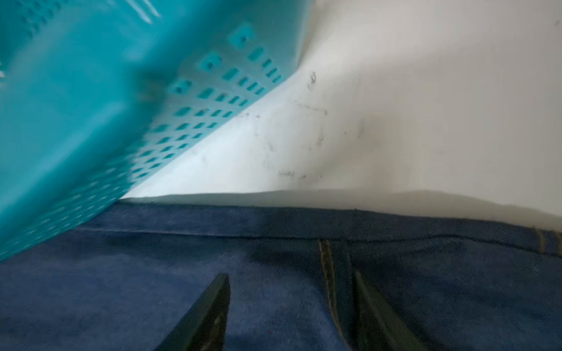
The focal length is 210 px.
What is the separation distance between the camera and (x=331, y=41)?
0.12 metres

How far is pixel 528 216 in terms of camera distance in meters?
0.10

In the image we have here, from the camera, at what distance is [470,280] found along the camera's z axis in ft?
0.34

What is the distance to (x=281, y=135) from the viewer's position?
0.13 metres

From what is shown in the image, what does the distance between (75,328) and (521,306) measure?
0.834 ft

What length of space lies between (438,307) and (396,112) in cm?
9.6

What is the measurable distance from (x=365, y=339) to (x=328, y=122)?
0.10 meters

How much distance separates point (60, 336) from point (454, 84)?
279 mm

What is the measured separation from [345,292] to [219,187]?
0.09 metres

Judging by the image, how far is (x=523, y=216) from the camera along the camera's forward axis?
0.326 feet

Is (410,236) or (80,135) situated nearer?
(80,135)

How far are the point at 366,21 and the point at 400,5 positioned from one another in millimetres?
18

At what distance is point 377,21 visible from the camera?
11.1cm

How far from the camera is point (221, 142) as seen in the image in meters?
0.14

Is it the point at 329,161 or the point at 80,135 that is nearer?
the point at 80,135

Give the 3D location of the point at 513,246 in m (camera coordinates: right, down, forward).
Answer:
(0.112, 0.032, 0.099)

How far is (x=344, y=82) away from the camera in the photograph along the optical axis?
0.12m

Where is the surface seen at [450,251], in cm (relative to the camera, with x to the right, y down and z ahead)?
(8.6, 3.6, 10.5)

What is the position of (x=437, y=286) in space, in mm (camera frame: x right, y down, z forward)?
(80, 53, 107)

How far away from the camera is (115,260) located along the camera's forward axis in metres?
0.14

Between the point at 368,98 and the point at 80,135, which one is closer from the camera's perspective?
the point at 80,135
